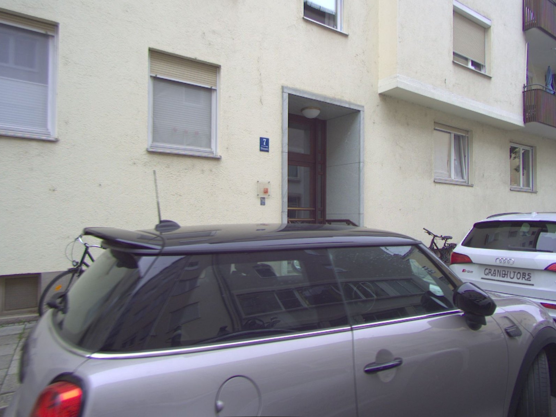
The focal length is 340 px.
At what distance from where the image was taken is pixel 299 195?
9.25 meters

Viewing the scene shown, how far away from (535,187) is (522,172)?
2.11ft

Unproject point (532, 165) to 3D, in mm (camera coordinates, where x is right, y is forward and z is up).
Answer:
(8939, 12403, 1463)

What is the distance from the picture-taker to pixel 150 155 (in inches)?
203

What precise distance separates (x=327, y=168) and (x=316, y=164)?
452 millimetres

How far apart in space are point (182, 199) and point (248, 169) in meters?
1.32

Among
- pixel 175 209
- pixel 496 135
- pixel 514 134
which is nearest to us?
pixel 175 209

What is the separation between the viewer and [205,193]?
566 centimetres

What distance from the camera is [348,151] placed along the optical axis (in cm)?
772

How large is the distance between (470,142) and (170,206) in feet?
29.3

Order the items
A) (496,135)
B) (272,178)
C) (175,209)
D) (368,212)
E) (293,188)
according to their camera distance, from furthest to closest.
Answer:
(496,135), (293,188), (368,212), (272,178), (175,209)

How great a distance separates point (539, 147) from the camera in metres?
12.8

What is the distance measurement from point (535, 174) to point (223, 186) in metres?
12.1

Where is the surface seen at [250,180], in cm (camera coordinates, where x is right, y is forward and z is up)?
(-50, 613, 48)

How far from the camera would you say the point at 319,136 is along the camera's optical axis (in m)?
8.41

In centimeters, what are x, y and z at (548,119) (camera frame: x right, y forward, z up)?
(847, 1109, 267)

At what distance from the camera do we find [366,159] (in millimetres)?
7811

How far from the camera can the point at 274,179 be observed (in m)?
6.39

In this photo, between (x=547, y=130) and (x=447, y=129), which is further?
(x=547, y=130)

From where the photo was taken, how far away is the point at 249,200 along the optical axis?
613 cm

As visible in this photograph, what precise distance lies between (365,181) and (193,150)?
4001mm

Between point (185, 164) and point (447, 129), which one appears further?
point (447, 129)

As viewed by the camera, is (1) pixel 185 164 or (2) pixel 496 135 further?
(2) pixel 496 135
